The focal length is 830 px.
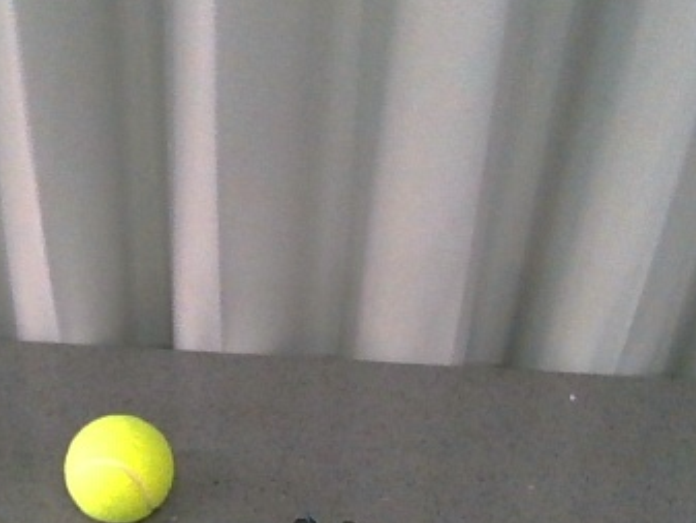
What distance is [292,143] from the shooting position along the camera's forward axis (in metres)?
0.641

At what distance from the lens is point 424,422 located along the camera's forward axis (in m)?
0.629

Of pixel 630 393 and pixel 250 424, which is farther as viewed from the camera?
pixel 630 393

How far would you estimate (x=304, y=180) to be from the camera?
2.171 ft

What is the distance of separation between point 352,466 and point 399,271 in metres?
0.183

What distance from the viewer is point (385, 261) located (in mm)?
687

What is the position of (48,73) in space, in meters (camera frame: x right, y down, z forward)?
(-0.215, -0.135, 0.586)

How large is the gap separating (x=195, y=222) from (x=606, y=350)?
0.362 meters

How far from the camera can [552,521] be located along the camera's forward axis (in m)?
0.536

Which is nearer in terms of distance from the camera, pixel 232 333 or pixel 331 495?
pixel 331 495

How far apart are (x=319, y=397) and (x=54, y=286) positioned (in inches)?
9.34

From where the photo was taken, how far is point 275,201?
655 millimetres

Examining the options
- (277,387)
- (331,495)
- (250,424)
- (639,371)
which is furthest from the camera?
(639,371)

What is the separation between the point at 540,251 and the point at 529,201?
0.047 m

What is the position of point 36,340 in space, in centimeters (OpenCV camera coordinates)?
(-27.5, 6.8, 69.7)

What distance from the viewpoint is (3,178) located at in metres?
0.630

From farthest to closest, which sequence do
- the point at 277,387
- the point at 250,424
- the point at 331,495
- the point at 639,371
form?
the point at 639,371 → the point at 277,387 → the point at 250,424 → the point at 331,495

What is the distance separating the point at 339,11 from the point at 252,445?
1.039 feet

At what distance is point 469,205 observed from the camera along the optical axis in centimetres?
65.8

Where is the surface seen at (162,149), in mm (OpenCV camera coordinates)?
(-145, -87, 643)

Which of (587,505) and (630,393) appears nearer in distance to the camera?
(587,505)

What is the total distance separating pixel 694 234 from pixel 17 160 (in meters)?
0.536

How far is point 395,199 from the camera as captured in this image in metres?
0.662
